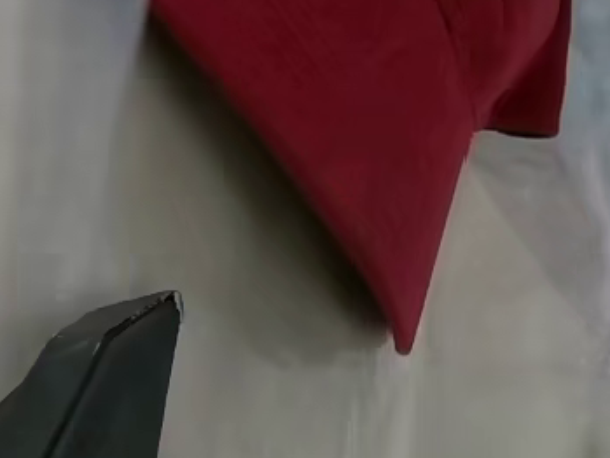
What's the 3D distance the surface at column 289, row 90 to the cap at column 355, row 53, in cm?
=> 1.9
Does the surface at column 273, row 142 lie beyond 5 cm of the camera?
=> yes
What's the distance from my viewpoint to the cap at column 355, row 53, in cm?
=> 12.6
